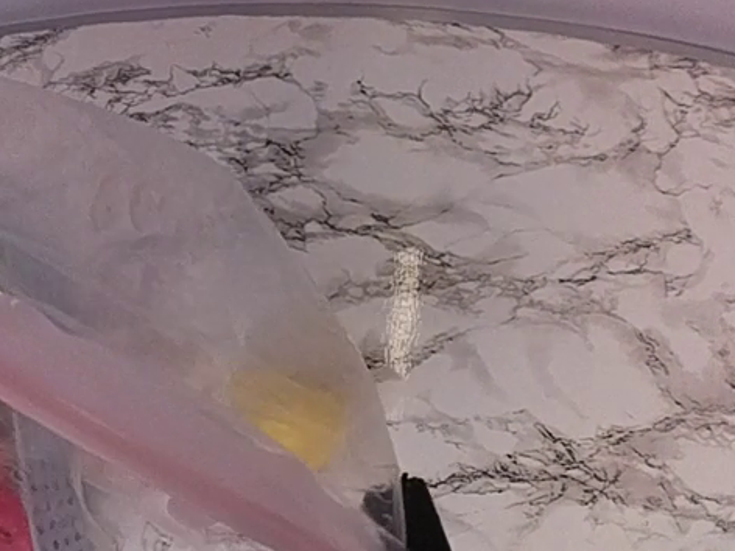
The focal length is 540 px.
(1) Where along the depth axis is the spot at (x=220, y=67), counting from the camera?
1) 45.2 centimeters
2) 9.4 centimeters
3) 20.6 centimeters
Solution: 1) 45.2 centimeters
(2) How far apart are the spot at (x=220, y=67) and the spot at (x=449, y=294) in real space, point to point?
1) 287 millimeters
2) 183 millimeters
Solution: 1) 287 millimeters
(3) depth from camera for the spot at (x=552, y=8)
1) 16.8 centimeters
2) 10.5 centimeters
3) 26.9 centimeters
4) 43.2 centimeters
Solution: 4) 43.2 centimeters
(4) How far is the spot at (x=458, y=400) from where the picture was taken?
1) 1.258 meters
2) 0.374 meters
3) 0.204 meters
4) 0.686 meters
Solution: 2) 0.374 meters
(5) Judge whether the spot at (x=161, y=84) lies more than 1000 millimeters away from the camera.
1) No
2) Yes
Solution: 1) No
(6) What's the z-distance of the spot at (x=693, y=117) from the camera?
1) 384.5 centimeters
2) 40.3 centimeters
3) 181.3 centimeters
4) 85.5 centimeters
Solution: 2) 40.3 centimeters
